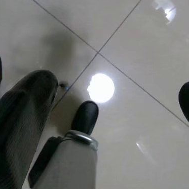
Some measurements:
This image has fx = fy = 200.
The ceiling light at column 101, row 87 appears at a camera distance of 662 mm.
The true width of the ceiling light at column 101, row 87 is 87 mm.
